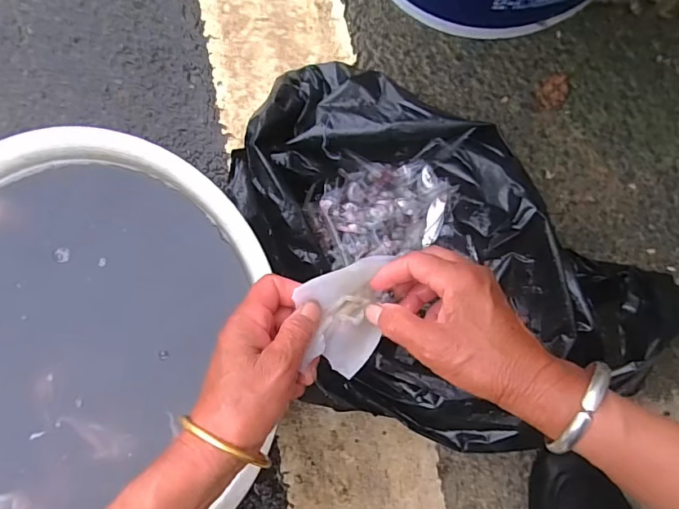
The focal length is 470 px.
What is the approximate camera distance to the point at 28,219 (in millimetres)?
395

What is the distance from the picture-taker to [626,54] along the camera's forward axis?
1.544 feet

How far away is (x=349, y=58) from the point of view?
482 millimetres

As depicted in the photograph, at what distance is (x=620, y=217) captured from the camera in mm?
459

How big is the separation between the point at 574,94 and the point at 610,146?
62 mm

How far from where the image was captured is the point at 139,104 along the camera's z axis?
1.628 ft

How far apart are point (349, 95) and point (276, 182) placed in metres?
0.10

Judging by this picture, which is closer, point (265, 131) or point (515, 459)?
point (265, 131)

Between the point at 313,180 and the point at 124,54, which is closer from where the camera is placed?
the point at 313,180

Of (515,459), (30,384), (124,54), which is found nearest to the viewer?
(30,384)

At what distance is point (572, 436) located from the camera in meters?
0.26

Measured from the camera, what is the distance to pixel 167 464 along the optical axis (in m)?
0.25

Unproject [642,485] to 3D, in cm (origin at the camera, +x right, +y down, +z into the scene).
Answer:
(14.9, 11.4, 23.8)

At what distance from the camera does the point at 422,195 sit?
1.511 feet

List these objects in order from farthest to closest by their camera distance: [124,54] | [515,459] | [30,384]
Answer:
1. [124,54]
2. [515,459]
3. [30,384]

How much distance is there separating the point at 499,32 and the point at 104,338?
1.552ft

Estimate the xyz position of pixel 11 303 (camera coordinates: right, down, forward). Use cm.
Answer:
(-27.9, 4.1, 38.6)

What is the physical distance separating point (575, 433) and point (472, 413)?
4.50 inches

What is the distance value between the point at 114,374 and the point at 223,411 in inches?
7.27

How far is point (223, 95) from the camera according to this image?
0.49 m

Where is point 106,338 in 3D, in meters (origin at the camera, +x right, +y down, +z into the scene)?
(-0.200, 0.072, 0.392)

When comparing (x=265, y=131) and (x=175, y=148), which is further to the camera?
(x=175, y=148)

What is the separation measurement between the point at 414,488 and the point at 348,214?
268 mm
